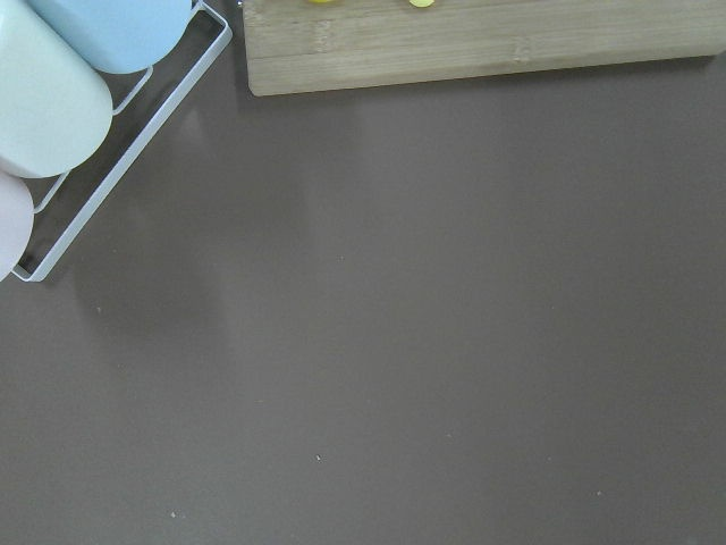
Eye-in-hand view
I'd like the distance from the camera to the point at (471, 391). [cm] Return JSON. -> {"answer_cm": 36.5}
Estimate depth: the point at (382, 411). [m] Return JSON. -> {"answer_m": 0.366}
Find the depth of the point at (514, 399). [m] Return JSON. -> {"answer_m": 0.365}
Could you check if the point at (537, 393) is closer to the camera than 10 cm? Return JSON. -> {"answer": false}
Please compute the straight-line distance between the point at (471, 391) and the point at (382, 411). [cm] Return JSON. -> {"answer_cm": 6.3}
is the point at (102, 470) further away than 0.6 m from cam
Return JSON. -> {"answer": false}
